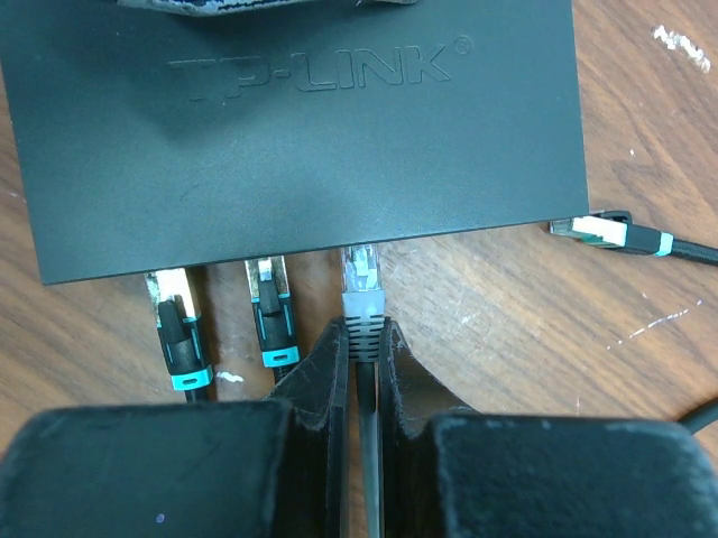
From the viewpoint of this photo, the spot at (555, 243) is 16.2 centimetres away.
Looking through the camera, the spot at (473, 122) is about 12.1 centimetres away.
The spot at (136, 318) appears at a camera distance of 14.2 centimetres.
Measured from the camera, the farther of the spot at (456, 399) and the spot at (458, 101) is the spot at (458, 101).
